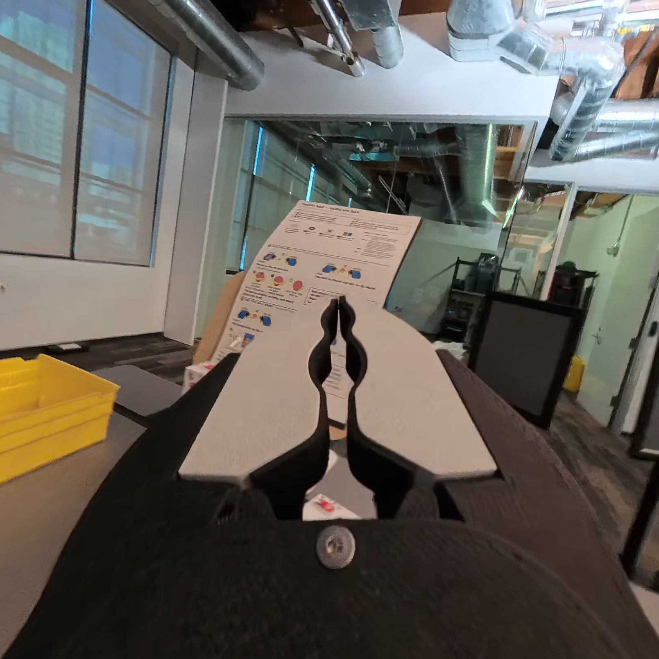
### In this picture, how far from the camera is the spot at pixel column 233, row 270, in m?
4.625 m, roughly.

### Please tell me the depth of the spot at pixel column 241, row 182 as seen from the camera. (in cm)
It's roughly 429.3 cm from the lens.

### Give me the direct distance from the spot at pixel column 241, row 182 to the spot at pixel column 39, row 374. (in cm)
It comes to 420.5 cm.

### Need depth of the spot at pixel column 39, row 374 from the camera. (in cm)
Approximately 65.7 cm.

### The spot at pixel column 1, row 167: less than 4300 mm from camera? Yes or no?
Yes

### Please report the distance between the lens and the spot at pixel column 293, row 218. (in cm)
That's 70.6 cm.

